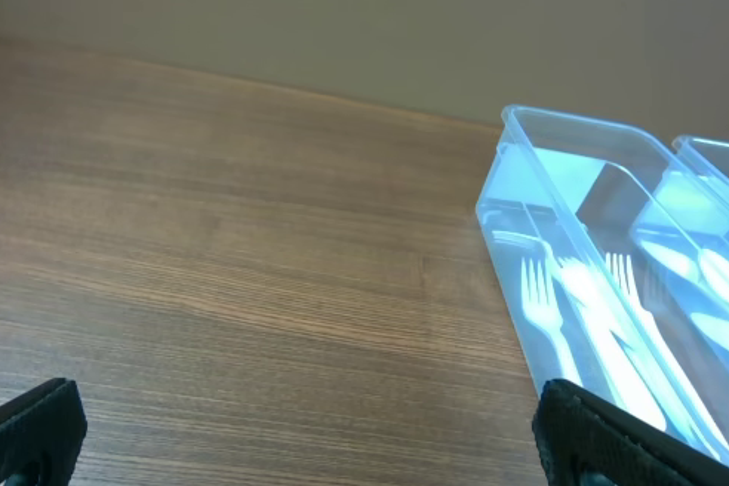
1. Should the hand be moved left or right to match up with the fork container at [513, 218]?
(1) left (2) right
2
2. Along the direction of approach, how far does the fork container at [513, 218] lie ahead of the tips?
(1) 55.1cm (2) 26.5cm
2
